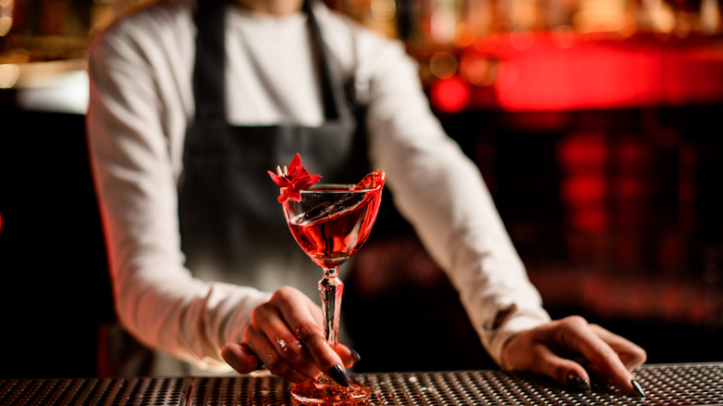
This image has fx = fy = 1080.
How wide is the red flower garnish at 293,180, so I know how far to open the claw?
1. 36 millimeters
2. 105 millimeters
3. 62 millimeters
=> 1.
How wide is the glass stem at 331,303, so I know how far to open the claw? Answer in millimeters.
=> 17 millimeters.
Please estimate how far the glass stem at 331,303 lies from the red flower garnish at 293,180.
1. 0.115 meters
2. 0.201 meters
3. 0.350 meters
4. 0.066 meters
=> 1.
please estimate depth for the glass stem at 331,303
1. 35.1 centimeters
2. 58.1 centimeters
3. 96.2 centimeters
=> 3.
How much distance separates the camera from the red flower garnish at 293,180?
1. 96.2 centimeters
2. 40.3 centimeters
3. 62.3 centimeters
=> 1.
